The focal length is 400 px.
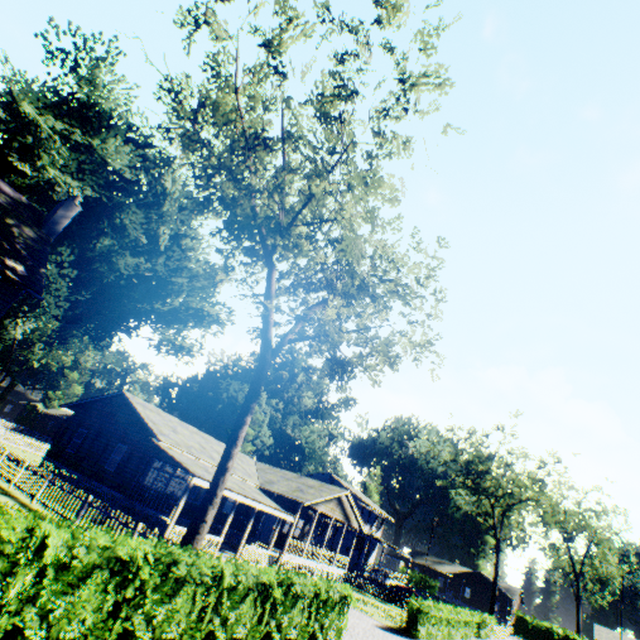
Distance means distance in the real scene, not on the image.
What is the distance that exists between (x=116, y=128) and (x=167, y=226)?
10525 mm

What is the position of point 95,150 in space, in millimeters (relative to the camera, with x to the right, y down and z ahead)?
(-22245, -16794, 41671)

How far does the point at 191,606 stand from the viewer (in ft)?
29.9

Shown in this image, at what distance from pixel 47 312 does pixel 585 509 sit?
79959 mm

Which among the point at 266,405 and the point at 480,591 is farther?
the point at 480,591

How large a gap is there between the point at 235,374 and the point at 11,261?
61873 millimetres

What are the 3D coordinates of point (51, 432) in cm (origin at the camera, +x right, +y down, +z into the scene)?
(-4415, 1865, 6901)

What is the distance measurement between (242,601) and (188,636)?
178cm

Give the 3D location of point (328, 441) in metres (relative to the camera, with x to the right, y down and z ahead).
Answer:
(1.81, 22.30, 73.81)

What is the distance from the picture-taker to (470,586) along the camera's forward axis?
237ft

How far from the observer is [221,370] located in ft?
244

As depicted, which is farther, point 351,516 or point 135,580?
point 351,516

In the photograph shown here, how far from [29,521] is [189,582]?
3.72 meters

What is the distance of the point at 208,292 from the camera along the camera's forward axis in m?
56.7

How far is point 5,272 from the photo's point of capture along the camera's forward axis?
47.3ft

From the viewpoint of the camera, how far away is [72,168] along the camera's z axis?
3772 cm

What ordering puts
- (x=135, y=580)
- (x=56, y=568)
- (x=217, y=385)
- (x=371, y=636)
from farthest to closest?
(x=217, y=385), (x=371, y=636), (x=135, y=580), (x=56, y=568)

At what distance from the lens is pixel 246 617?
10303 mm

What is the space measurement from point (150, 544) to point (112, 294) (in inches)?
1809

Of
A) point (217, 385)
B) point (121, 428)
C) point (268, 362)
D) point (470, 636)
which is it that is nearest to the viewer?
point (268, 362)

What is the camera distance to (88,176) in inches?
1528

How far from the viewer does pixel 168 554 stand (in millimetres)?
8504

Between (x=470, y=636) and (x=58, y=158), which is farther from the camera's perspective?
(x=58, y=158)
